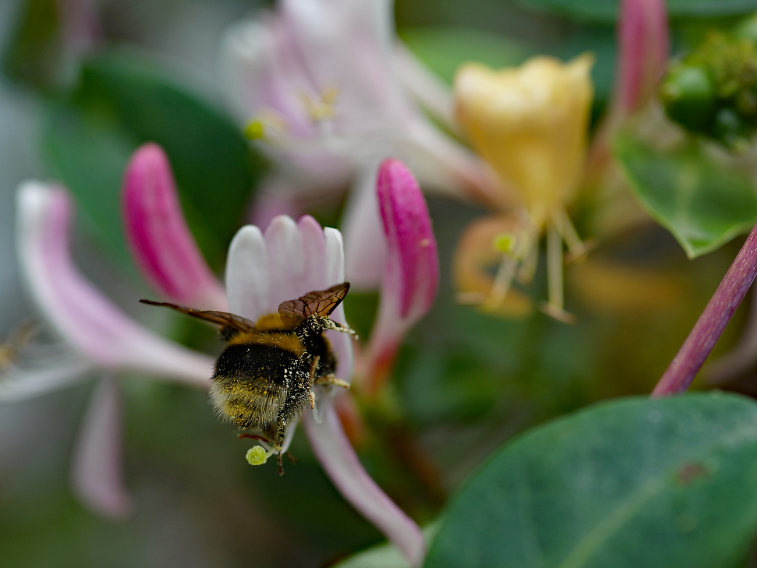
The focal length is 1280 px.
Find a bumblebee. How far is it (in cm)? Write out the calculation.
Location: (273, 361)
Edges: (227, 419), (344, 282)
Span in pixels = sqrt((344 - 227)**2 + (419 - 282)**2) = 180 px
Physical span ~ 1.7 cm
Depth = focal length * physical span / span in pixels = 1280 * 1.7 / 180 = 12.1 cm
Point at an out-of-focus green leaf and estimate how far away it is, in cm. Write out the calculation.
Location: (158, 118)
Edges: (67, 99), (246, 201)
Span in pixels = sqrt((246 - 67)**2 + (201 - 99)**2) = 206 px
Physical span ~ 2.6 cm
Depth = focal length * physical span / span in pixels = 1280 * 2.6 / 206 = 16.2 cm
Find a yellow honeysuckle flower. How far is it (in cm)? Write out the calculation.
Location: (532, 155)
Edges: (525, 64), (545, 312)
Span in pixels = sqrt((545 - 525)**2 + (312 - 64)**2) = 249 px
Physical span ~ 2.6 cm
Depth = focal length * physical span / span in pixels = 1280 * 2.6 / 249 = 13.4 cm
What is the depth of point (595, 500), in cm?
10.3
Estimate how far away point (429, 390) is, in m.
0.16
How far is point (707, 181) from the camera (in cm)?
13.1
